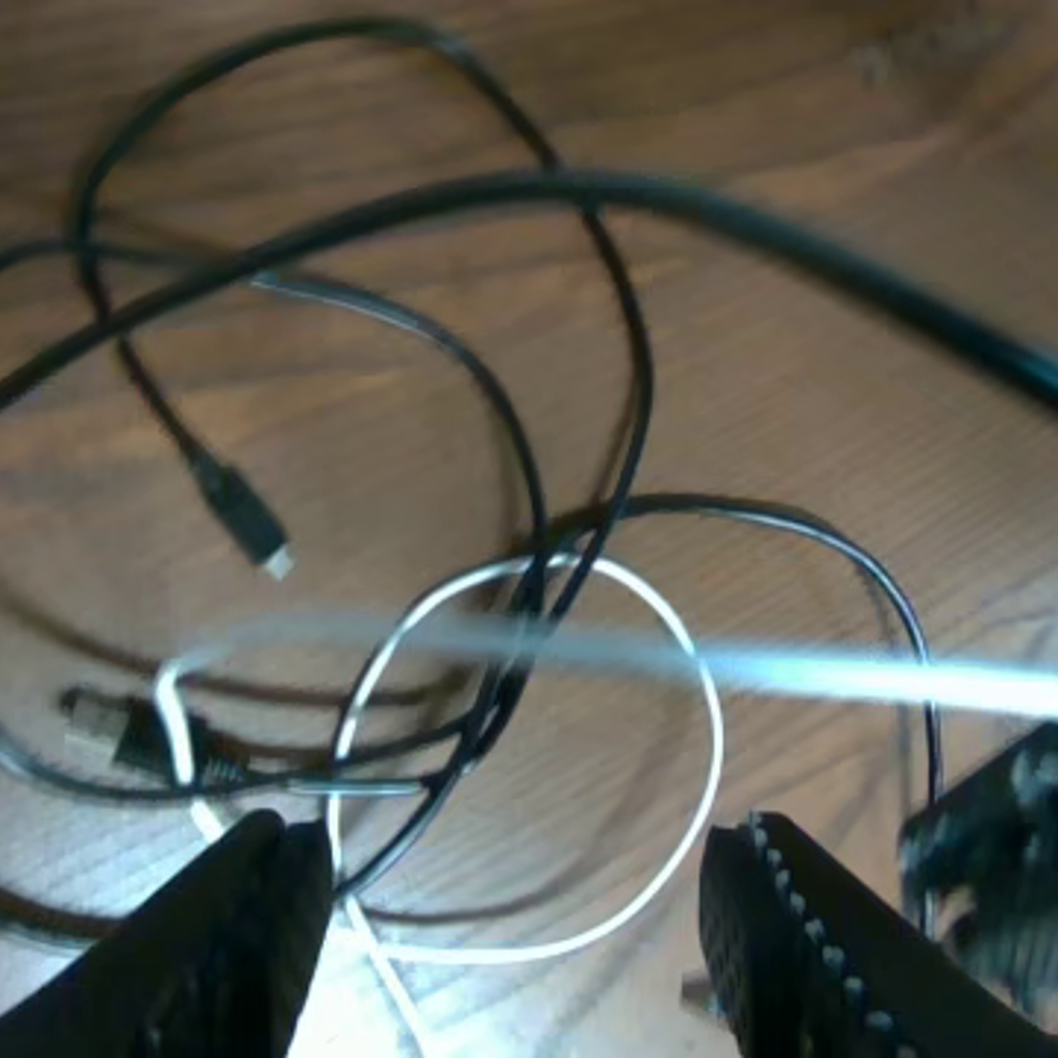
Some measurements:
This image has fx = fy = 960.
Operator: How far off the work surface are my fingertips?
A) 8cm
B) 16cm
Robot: B) 16cm
